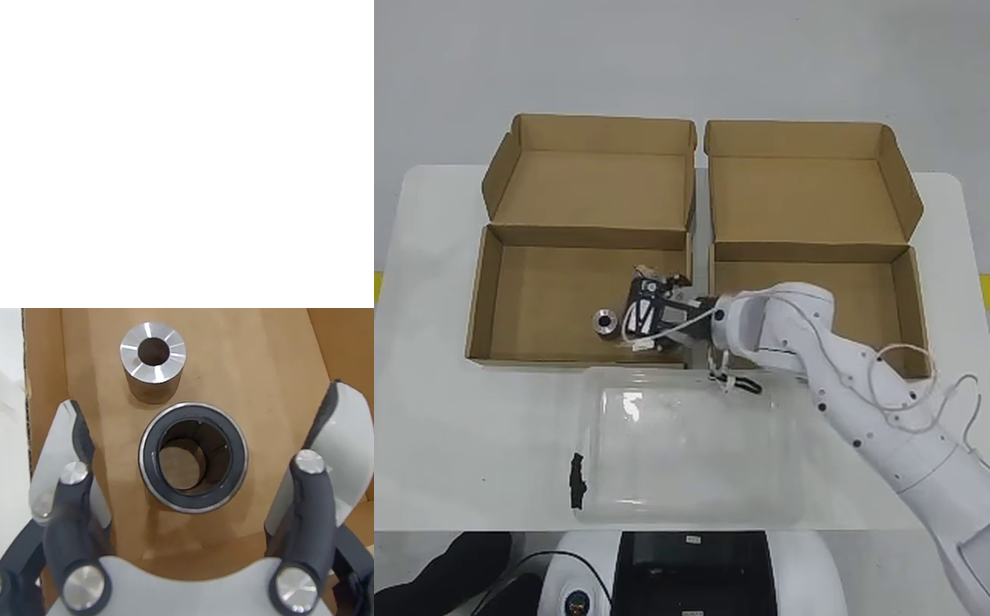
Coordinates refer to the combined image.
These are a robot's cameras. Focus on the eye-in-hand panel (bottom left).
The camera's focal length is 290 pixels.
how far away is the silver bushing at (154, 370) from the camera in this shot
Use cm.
about 15.1cm
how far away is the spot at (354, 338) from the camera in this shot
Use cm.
about 17.7cm
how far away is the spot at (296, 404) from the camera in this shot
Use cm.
about 20.8cm
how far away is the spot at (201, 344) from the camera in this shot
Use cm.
about 20.4cm
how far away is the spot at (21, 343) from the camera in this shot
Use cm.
about 19.9cm
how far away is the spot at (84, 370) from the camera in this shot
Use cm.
about 19.7cm
